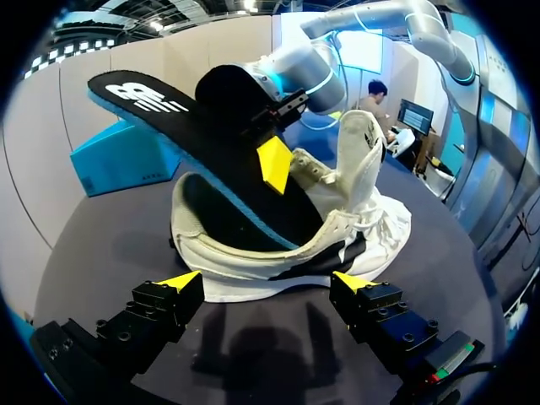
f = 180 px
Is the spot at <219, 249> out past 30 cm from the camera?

no

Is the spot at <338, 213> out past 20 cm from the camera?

no

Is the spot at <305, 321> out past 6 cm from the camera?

yes

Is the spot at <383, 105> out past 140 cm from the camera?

yes

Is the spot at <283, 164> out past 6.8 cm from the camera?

yes

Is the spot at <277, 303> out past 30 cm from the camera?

no

